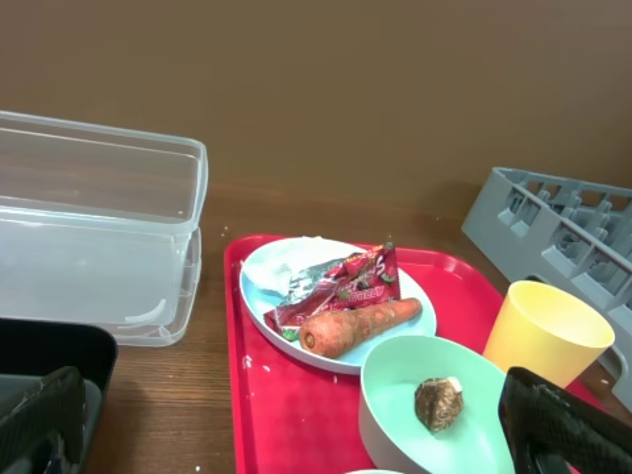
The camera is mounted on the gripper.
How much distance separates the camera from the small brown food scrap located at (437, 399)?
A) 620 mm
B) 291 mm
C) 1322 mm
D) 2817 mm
B
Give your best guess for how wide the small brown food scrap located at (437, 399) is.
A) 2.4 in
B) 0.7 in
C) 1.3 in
C
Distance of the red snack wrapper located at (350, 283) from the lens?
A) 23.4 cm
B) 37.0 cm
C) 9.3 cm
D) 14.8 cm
B
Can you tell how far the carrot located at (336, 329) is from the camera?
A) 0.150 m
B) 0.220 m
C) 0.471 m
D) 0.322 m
D
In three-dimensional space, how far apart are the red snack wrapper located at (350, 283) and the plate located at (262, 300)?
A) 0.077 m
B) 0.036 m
A
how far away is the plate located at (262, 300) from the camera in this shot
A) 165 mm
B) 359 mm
B
